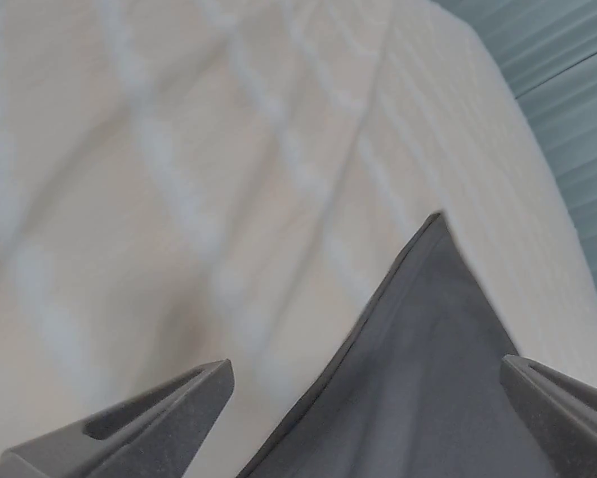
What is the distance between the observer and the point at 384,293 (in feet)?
0.607

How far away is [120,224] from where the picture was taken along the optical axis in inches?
4.89

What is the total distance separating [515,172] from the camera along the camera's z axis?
18.76 inches

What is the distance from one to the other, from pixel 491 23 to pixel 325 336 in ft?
5.147

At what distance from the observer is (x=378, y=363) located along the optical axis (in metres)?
0.164

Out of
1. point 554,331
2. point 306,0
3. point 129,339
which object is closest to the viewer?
point 129,339

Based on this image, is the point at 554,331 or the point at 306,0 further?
the point at 554,331

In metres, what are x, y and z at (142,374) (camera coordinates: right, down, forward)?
(-0.066, 0.055, 0.112)

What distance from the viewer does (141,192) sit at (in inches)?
5.19

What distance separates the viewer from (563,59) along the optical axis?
786 millimetres

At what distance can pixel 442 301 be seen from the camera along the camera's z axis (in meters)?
0.212

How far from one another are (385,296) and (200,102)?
0.537 ft

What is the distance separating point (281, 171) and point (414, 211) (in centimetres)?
12.5

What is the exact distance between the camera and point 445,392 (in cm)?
18.3

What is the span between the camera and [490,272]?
0.930 feet

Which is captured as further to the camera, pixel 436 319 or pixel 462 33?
pixel 462 33

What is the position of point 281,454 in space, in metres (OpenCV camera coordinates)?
(-0.013, 0.100, 0.122)

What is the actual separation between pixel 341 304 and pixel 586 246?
1.606m

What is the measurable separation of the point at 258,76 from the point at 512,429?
0.388m

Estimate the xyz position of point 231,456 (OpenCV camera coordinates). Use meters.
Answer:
(-0.034, 0.095, 0.115)

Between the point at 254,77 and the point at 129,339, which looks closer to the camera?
the point at 129,339

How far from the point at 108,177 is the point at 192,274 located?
0.192ft

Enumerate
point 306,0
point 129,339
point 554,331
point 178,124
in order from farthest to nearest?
1. point 554,331
2. point 306,0
3. point 178,124
4. point 129,339
